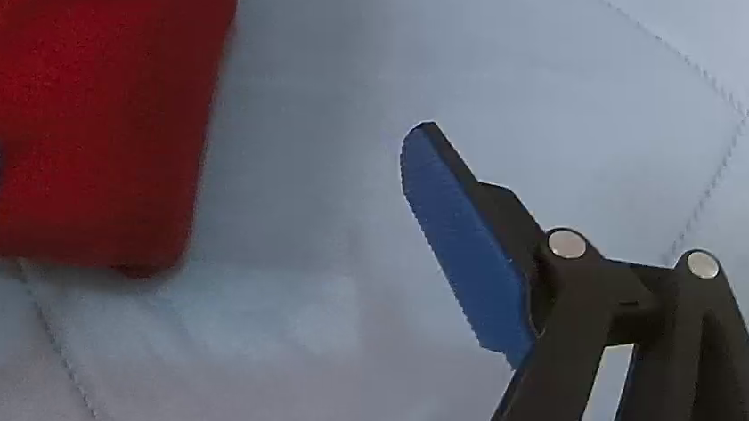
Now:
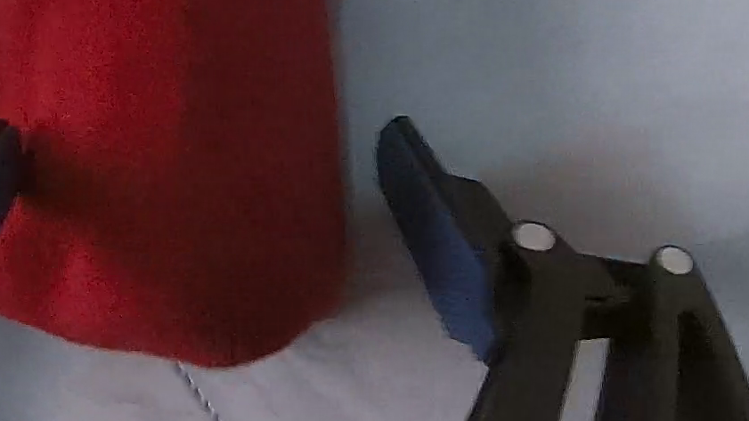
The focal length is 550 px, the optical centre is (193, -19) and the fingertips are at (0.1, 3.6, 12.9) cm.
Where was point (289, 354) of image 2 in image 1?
[129, 301]
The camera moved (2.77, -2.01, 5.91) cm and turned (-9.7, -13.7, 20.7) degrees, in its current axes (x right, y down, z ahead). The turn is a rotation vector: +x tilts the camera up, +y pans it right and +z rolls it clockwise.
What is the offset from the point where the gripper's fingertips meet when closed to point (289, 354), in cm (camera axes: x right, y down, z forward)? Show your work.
Same point in image 1: (129, 301)
Lens distortion: too large to triangulate
Depth by eye ≈ 11.3 cm
Right of the camera ≈ 2.4 cm
Down from the camera ≈ 9.4 cm
From the fingertips = (right, down, depth) - fingertips = (2.4, 9.4, 11.3) - (0.1, 3.6, 12.9) = (2.3, 5.8, -1.6) cm
Is that point where the fingertips would close? no
